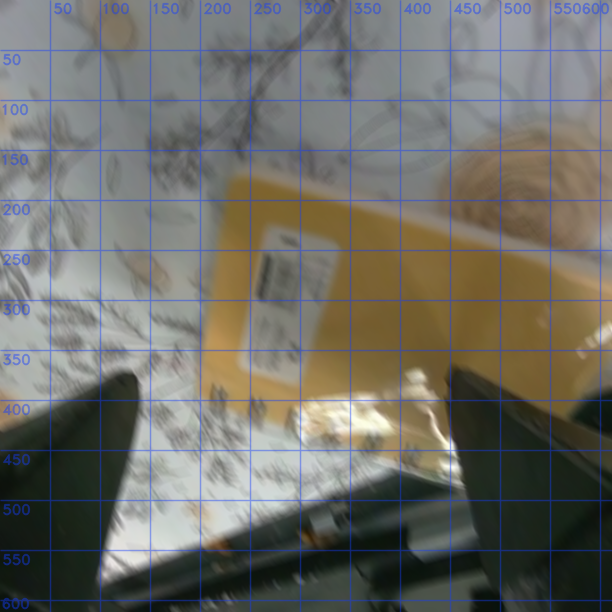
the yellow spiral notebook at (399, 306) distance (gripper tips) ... 35 mm
